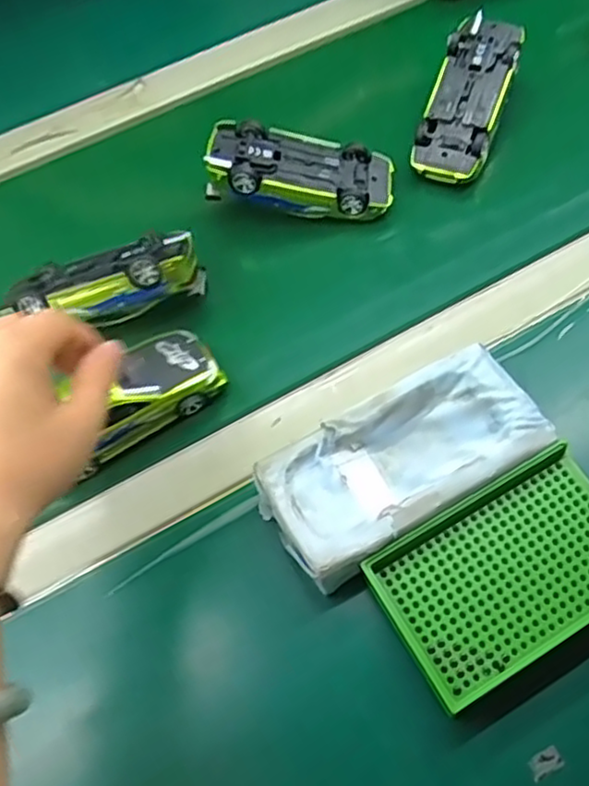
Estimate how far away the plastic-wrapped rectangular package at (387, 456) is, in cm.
38.8
